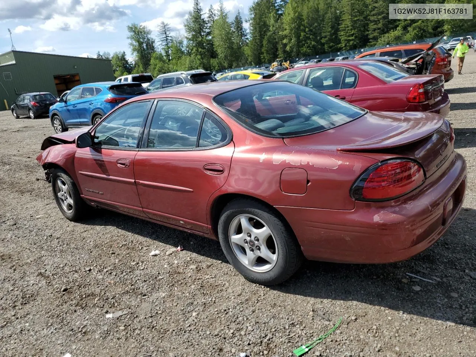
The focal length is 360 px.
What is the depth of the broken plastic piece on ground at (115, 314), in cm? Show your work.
Edges: (105, 316), (127, 312)
Real span ≈ 17.4 cm
Span in the image = √((127 − 105)² + (316 − 312)²) = 22 px
Depth = focal length × real span ÷ span in the image = 360 × 17.4 ÷ 22 = 284.7 cm
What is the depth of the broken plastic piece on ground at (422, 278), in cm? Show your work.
Edges: (406, 273), (435, 283)
Real span ≈ 24.0 cm
Span in the image = √((435 − 406)² + (283 − 273)²) = 31 px
Depth = focal length × real span ÷ span in the image = 360 × 24.0 ÷ 31 = 278.7 cm
